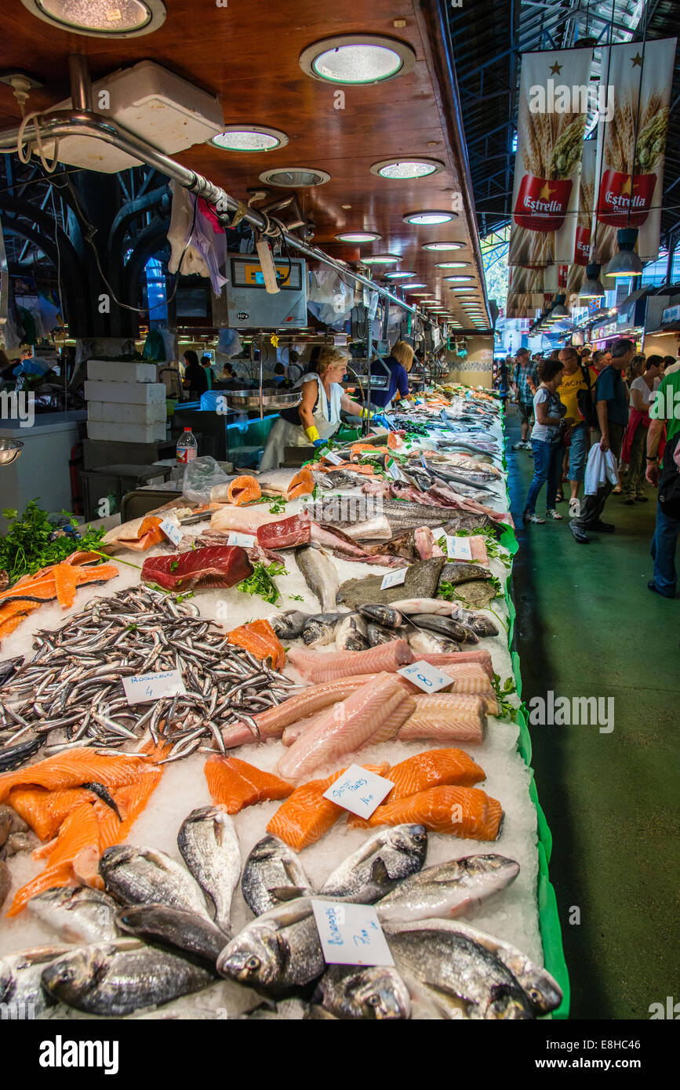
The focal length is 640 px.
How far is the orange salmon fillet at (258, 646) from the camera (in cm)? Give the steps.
Endpoints: (227, 632), (283, 667)
True span ≈ 28.3 cm
Apparent span = √((283 − 227)² + (667 − 632)²) = 66 px
Depth = focal length × true span / apparent span = 640 × 28.3 / 66 = 274.4 cm
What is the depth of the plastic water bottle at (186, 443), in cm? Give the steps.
Endpoints: (186, 426), (186, 464)
True span ≈ 36.1 cm
Apparent span = 464 − 426 = 38 px
Depth = focal length × true span / apparent span = 640 × 36.1 / 38 = 608.0 cm
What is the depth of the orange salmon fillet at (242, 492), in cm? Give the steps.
Endpoints: (227, 491), (261, 491)
True span ≈ 25.4 cm
Apparent span = 261 − 227 = 34 px
Depth = focal length × true span / apparent span = 640 × 25.4 / 34 = 478.1 cm
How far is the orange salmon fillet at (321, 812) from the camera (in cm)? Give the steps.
Endpoints: (384, 762), (297, 851)
True span ≈ 35.0 cm
Apparent span = √((384 − 297)² + (851 − 762)²) = 124 px
Depth = focal length × true span / apparent span = 640 × 35.0 / 124 = 180.6 cm
